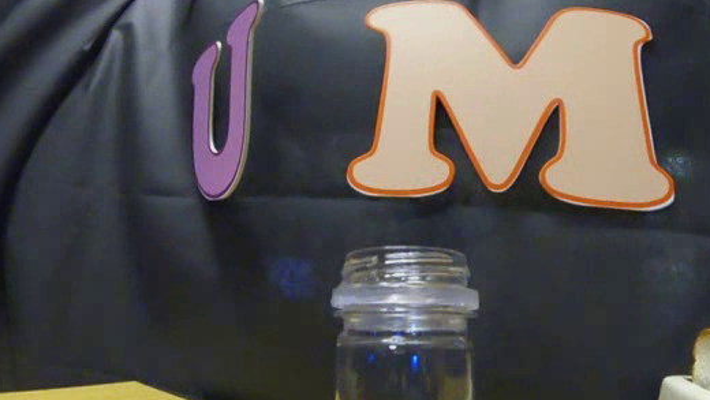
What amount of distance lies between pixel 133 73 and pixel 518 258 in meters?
0.91

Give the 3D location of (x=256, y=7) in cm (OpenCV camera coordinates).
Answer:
(-14.2, -31.1, 54.3)

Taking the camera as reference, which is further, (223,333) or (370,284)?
(223,333)

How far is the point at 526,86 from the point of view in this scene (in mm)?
469

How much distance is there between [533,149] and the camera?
447 mm

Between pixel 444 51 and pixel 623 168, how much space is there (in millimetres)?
271

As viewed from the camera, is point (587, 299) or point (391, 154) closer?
point (587, 299)

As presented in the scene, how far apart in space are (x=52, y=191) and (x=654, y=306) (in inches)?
44.20

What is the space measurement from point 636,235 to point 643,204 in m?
0.04

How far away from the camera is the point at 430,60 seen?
1.727 feet

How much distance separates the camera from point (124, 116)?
838mm

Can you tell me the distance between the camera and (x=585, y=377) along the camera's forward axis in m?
0.37

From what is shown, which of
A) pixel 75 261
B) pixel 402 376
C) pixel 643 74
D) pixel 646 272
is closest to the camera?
pixel 402 376

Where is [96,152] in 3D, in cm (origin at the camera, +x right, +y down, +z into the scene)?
(-57.0, -15.6, 84.5)

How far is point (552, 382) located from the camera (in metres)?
0.38

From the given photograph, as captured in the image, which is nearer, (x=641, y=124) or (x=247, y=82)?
(x=641, y=124)

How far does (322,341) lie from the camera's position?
19.97 inches

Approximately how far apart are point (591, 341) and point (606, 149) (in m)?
0.24

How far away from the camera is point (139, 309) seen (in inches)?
26.75

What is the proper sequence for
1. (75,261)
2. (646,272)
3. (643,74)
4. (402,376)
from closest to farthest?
(402,376) < (646,272) < (643,74) < (75,261)

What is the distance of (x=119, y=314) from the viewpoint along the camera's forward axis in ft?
2.32

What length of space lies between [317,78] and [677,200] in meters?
0.48

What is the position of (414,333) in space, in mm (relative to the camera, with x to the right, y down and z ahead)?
(13, 33, 89)
